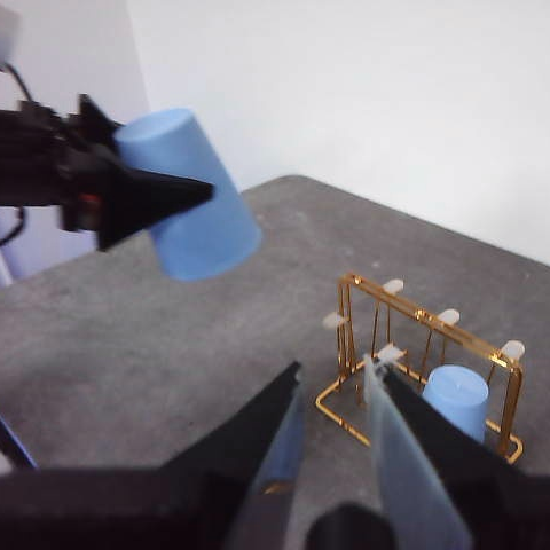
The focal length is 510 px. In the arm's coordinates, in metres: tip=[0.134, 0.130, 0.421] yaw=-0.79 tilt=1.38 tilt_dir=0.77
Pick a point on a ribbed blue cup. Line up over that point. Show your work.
Ribbed blue cup: pixel (203, 241)
Going straight down, the gripper lands at: (341, 511)
Error right in the image ≈ -0.106 m
Error up in the image ≈ 0.264 m
Image right, in the arm's axes = (cos(yaw), sin(yaw)) = (cos(-0.79), sin(-0.79)) = (0.704, -0.710)
Image up, in the arm's axes = (-sin(yaw), cos(yaw)) = (0.710, 0.704)
Move = error right · image right + error up · image up = -0.106 · (0.704, -0.710) + 0.264 · (0.710, 0.704) = (0.113, 0.261) m
Goal = tip + move = (0.134, 0.130) + (0.113, 0.261) = (0.247, 0.391) m
Length of the move = √(0.113² + 0.261²) = 0.284 m
Already lined up (within 0.02 m)? 0.284 ≥ 0.02, so no
